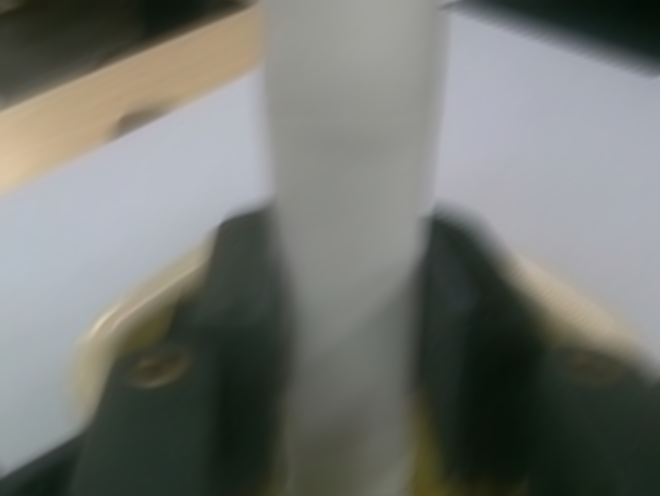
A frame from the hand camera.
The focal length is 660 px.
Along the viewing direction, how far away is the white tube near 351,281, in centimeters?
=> 9.1 cm
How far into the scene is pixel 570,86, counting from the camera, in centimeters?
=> 41.8 cm
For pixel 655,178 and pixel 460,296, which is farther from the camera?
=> Pixel 655,178
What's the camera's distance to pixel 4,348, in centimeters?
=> 23.3 cm
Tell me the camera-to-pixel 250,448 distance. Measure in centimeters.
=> 8.0 cm
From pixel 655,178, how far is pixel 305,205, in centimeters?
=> 31.3 cm
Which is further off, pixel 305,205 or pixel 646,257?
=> Pixel 646,257
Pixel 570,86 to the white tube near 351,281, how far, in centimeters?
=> 37.3 cm
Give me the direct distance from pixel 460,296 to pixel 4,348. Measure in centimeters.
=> 20.6 cm
